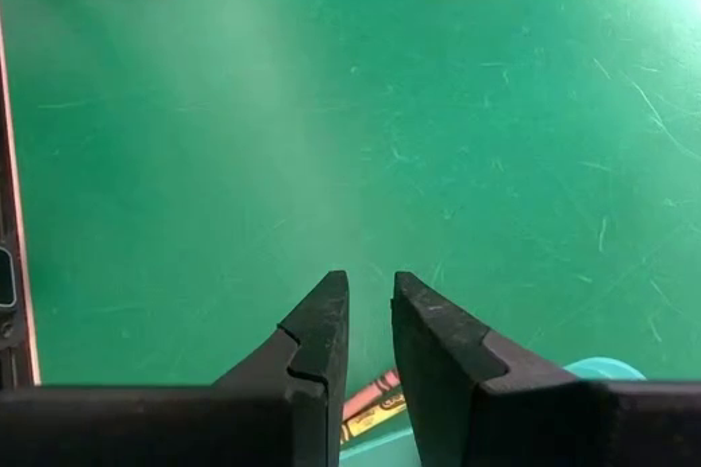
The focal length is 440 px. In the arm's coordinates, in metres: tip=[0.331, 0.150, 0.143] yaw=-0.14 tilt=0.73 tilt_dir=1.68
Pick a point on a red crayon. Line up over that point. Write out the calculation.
Red crayon: pixel (385, 384)
Where the gripper would land: (411, 340)
Offset right in the picture: about -0.014 m
Offset up in the picture: about -0.023 m
Picture right, in the arm's axes = (cos(yaw), sin(yaw)) = (cos(-0.14), sin(-0.14)) = (0.990, -0.140)
Picture up, in the arm's axes = (-sin(yaw), cos(yaw)) = (0.140, 0.990)
Move = offset right * picture right + offset up * picture up = -0.014 * (0.990, -0.140) + (-0.023) * (0.140, 0.990) = (-0.017, -0.021) m
Target = tip + move = (0.331, 0.150) + (-0.017, -0.021) = (0.314, 0.129) m
Distance to move = sqrt((-0.017)^2 + (-0.021)^2) = 0.027 m
Lined up already (within 0.02 m)? 0.027 >= 0.02, so no
